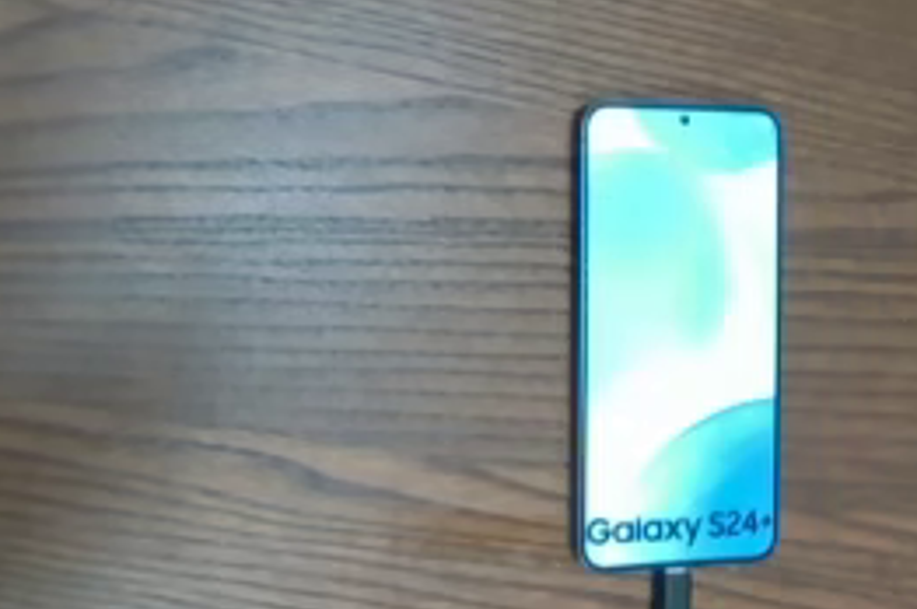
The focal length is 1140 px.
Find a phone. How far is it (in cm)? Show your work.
Location: (677, 180)
Edge pixels: (675, 566), (680, 107)
Size in pixels = √((680 - 675)² + (566 - 107)²) = 459 px
Physical size ≈ 15.7 cm
Depth = focal length · physical size / size in pixels = 1140 · 15.7 / 459 = 39.0 cm
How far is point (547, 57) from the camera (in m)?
0.385
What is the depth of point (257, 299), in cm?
36.2
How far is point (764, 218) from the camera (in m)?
0.394
